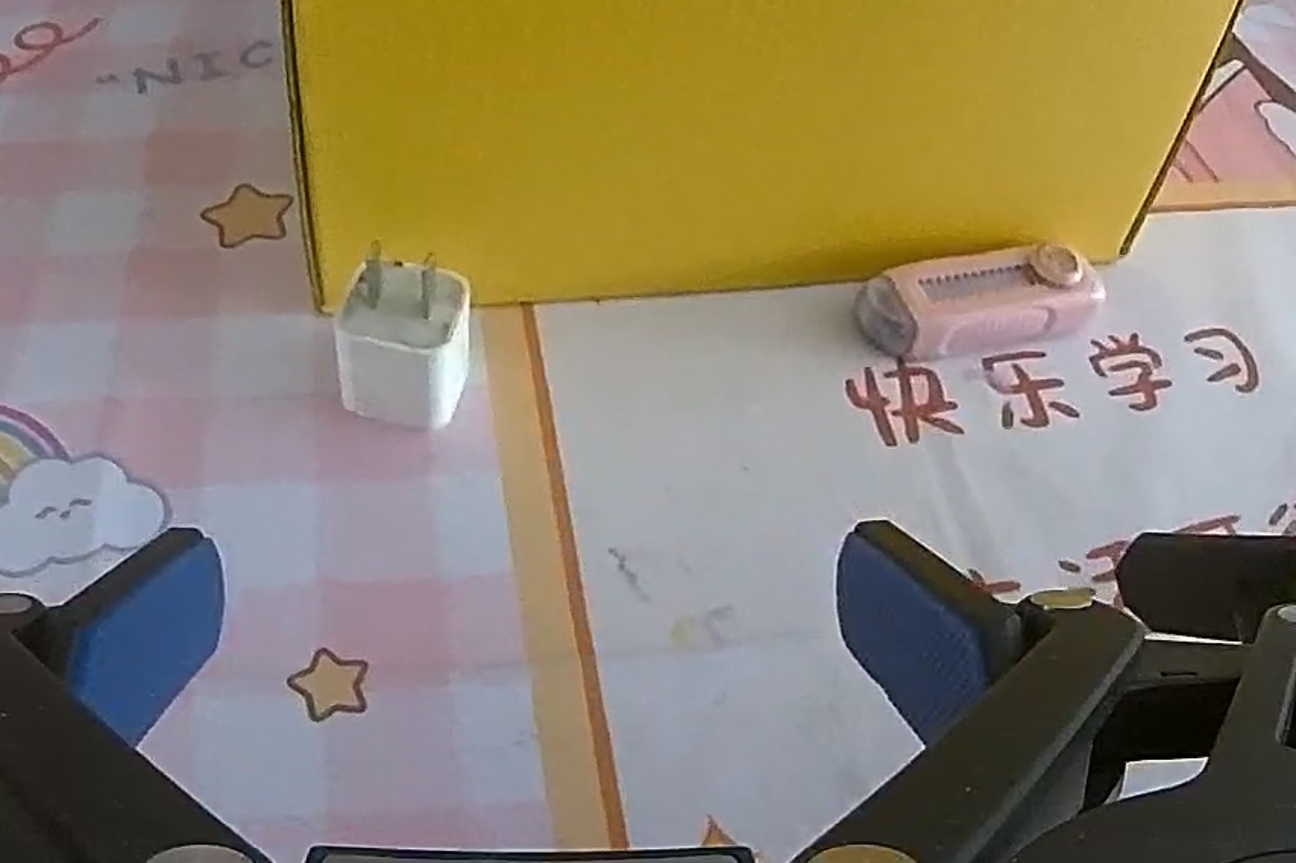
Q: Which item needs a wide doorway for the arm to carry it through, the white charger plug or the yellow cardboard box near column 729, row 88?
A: the yellow cardboard box
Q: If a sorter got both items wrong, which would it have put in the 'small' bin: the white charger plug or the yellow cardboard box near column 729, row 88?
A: the yellow cardboard box
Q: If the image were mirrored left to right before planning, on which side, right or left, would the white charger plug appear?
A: right
